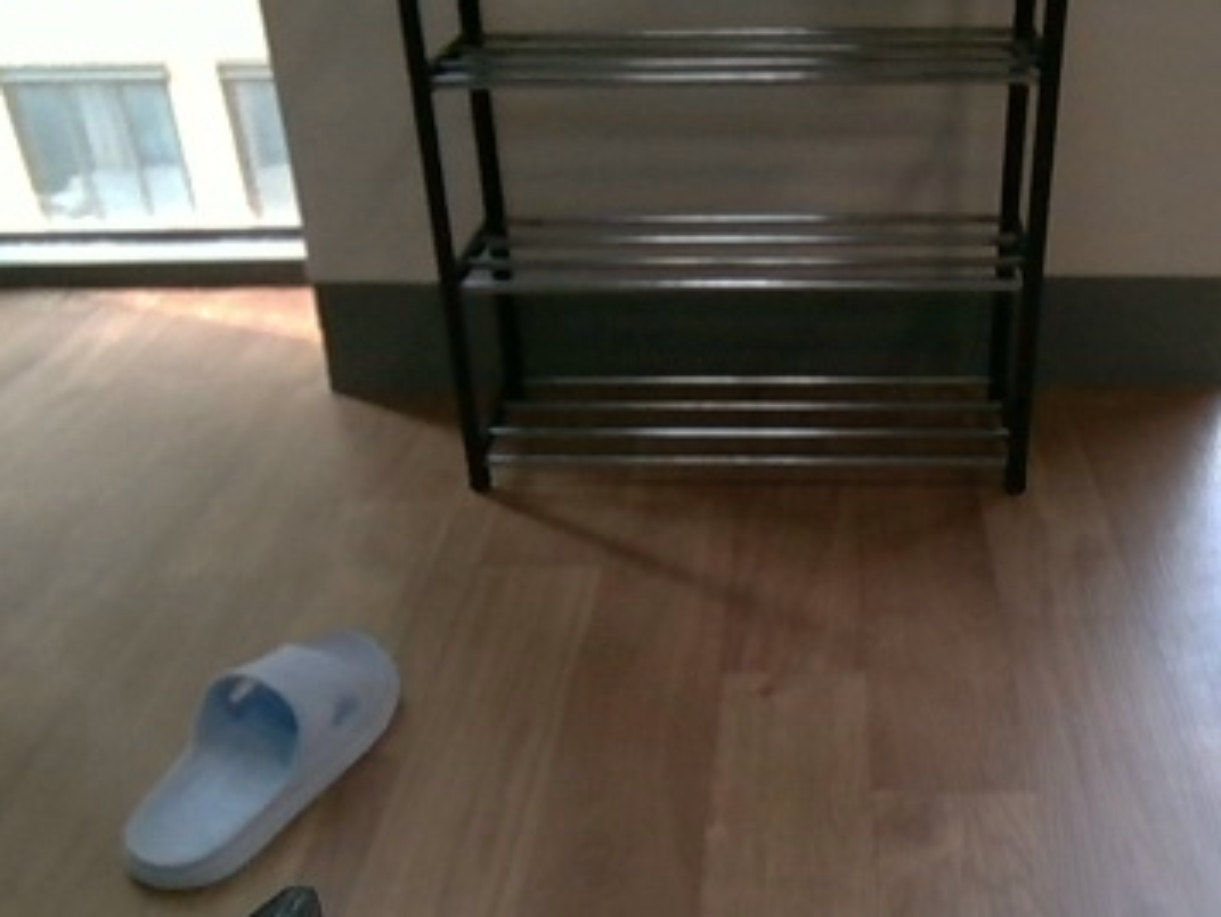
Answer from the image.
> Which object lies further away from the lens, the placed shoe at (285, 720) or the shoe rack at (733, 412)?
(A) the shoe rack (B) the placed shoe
A
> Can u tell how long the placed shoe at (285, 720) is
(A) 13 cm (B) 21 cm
B
